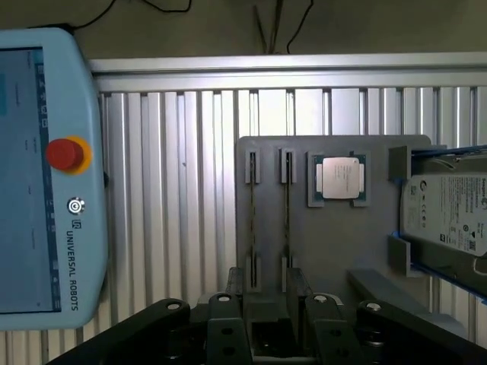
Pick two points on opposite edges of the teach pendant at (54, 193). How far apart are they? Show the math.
Real size ~ 29.6 cm
Edge pixels: (54, 28), (54, 328)
Size in the image = 328 - 28 = 300 px
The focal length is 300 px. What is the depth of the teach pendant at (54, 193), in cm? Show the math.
Depth = focal length * real size / size in the image = 300 * 29.6 / 300 = 29.6 cm
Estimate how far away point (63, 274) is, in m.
0.292
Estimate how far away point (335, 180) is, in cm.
30.6
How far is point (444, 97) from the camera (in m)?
0.326
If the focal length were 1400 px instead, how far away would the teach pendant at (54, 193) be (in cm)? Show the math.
Depth = focal length * real size / size in the image = 1400 * 29.6 / 300 = 138.1 cm
